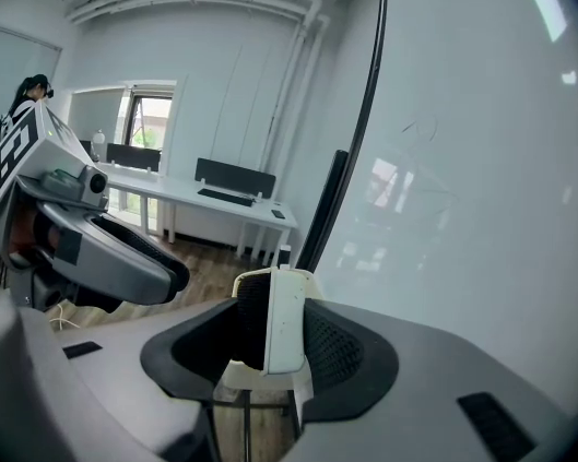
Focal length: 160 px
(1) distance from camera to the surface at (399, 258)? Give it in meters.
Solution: about 0.101 m
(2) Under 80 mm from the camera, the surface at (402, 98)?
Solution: no
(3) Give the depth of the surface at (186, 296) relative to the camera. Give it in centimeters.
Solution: about 118.2 cm
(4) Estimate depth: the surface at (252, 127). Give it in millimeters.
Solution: about 1464 mm
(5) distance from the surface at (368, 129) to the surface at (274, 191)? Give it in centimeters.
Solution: about 162.4 cm
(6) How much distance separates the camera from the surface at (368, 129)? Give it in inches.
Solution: about 6.0 in
